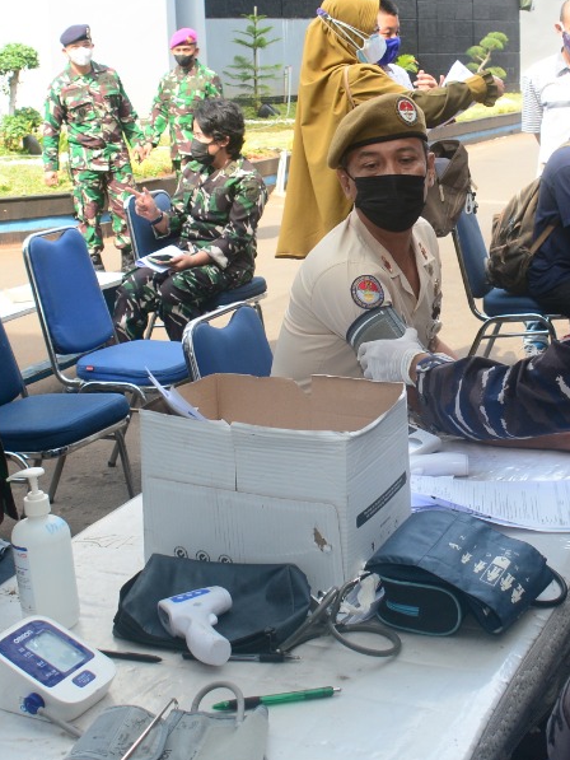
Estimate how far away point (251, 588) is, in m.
1.75
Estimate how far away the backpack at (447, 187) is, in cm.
410.5
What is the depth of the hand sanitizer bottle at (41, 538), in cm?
178.3
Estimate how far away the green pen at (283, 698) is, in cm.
156.0
